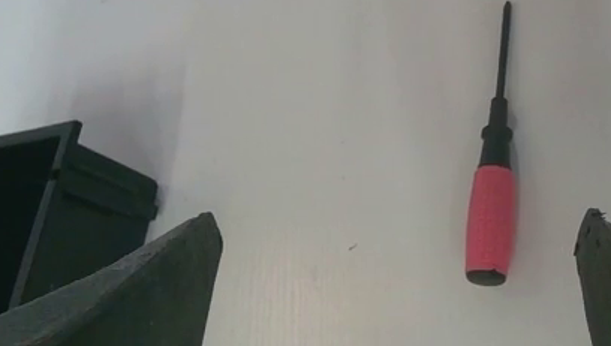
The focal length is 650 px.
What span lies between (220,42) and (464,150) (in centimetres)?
20.2

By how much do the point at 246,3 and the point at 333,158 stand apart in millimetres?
148

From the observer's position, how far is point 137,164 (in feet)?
1.496

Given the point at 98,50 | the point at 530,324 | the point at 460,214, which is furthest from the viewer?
the point at 98,50

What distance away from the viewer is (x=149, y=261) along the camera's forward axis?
11.7 cm

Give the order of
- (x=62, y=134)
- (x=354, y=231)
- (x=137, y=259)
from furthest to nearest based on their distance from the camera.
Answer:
(x=62, y=134), (x=354, y=231), (x=137, y=259)

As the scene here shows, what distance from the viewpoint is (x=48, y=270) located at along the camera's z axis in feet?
1.239

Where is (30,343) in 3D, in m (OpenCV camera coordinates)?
(-0.033, 0.021, 0.085)

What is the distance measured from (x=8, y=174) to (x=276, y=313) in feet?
0.731

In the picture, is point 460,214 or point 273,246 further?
point 273,246

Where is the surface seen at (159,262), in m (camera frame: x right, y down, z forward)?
(-0.025, 0.016, 0.119)

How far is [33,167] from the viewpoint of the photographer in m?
0.439

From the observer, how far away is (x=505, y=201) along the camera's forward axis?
0.280m

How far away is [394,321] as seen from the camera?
0.305 meters

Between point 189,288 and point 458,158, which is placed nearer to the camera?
point 189,288

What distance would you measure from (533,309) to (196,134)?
244 mm

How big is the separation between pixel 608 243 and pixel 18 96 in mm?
534

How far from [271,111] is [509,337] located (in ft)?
0.648

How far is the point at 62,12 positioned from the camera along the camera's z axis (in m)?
0.575

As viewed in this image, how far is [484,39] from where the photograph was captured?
12.97 inches

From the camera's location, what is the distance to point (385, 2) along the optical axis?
376mm

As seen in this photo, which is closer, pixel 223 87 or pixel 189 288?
pixel 189 288

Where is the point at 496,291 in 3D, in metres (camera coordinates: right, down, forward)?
(0.085, 0.053, 0.280)
